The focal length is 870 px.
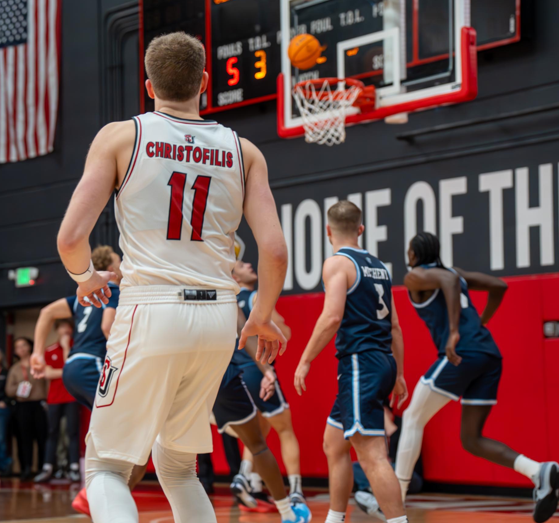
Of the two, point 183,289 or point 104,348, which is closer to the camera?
point 183,289

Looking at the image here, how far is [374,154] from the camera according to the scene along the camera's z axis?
391 inches

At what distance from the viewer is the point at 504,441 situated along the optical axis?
320 inches

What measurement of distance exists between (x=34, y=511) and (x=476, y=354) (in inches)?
160

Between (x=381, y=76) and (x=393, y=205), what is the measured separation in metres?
1.95

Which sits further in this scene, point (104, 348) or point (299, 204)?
point (299, 204)

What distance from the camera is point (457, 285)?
634 centimetres

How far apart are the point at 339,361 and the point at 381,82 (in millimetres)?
3890

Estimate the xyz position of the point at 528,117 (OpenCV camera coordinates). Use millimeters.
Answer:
(2460, -1425, 8635)

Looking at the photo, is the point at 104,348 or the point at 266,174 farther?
the point at 104,348

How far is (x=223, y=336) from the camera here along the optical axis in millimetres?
2929

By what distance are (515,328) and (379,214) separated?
7.41ft

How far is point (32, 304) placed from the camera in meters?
13.3

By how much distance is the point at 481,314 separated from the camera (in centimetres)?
823

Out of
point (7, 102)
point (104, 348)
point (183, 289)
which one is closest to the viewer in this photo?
point (183, 289)

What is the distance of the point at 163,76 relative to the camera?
3013mm

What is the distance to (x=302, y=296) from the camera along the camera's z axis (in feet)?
31.7

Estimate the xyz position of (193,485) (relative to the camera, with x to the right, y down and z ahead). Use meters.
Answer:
(-0.31, 0.80, 3.10)

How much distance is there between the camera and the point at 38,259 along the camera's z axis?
13281 mm

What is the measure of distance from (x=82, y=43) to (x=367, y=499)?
8.97 metres

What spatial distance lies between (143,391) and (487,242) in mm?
6578

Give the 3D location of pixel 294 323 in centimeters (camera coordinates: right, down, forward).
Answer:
(16, 69, 969)

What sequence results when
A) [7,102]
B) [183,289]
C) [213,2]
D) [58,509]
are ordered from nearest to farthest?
[183,289], [58,509], [213,2], [7,102]
